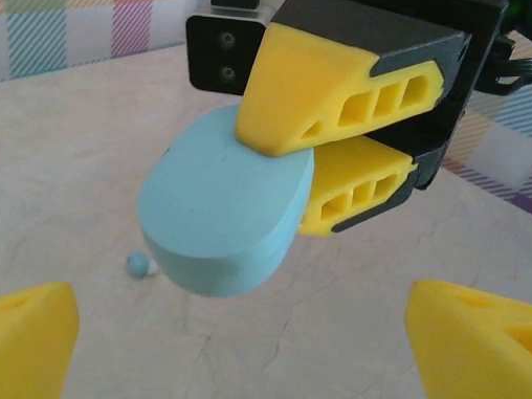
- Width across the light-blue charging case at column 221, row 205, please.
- Somewhere near 0.041 m.
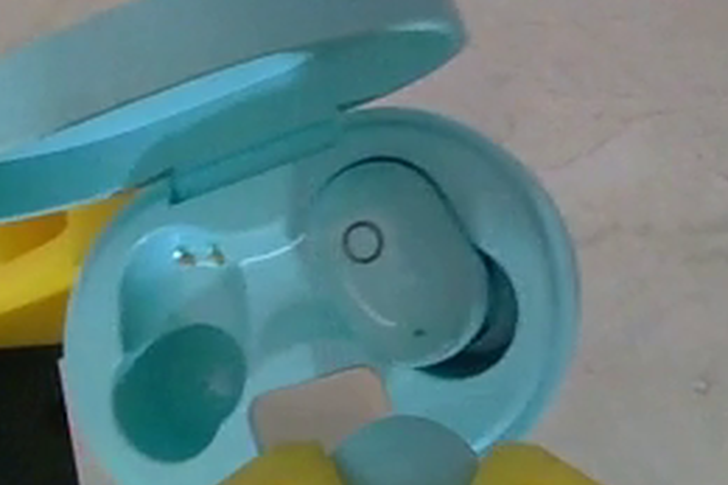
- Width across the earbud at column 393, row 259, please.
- Somewhere near 0.014 m.
